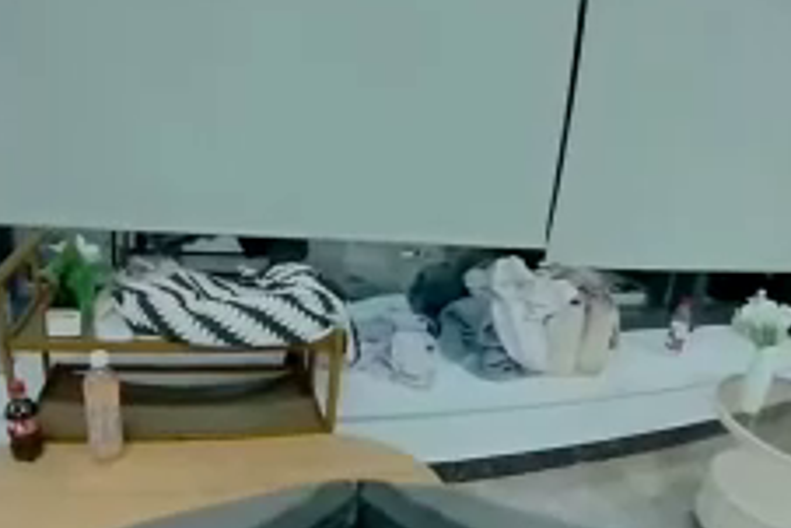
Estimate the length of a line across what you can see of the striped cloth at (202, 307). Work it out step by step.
Physical span ≈ 45.8 cm
Edges: (117, 310), (341, 303)
Apparent span = √((341 − 117)² + (310 − 303)²) = 224 px
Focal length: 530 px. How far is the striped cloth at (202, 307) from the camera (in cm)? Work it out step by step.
Distance from the camera = focal length × physical span / apparent span = 530 × 45.8 / 224 = 108.4 cm
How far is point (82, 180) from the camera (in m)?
1.329
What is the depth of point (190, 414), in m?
1.163
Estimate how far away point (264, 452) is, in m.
1.031
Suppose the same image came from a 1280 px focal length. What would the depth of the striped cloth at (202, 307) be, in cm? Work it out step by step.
Distance from the camera = focal length × physical span / apparent span = 1280 × 45.8 / 224 = 261.7 cm
